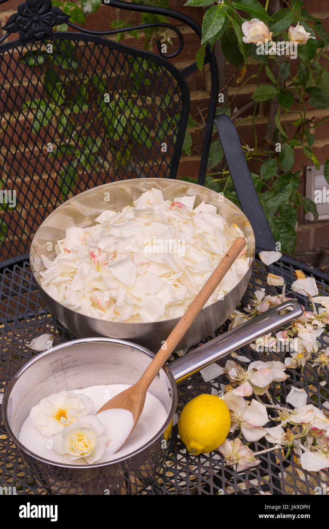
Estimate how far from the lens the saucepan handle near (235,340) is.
33.8 in
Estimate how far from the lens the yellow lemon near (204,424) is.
32.2 in
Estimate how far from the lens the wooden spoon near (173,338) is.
32.7 in
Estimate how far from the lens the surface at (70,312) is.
34.4 in
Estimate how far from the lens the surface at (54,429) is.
31.1 in
